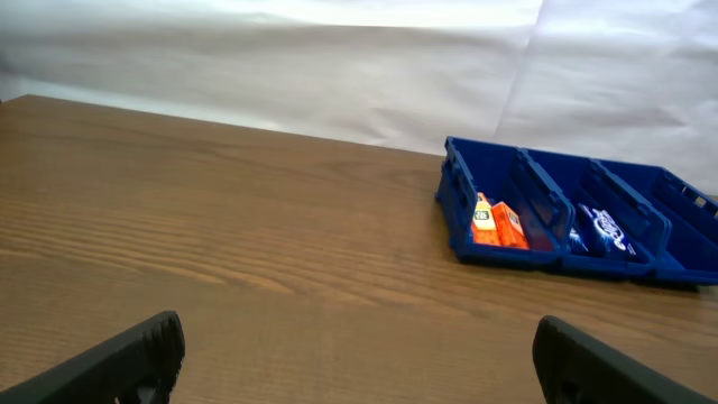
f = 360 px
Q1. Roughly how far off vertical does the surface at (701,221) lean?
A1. About 6 degrees

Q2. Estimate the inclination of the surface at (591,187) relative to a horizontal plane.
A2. About 87 degrees

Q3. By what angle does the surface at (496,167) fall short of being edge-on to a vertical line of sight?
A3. About 3 degrees

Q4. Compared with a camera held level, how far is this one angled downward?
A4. About 32 degrees

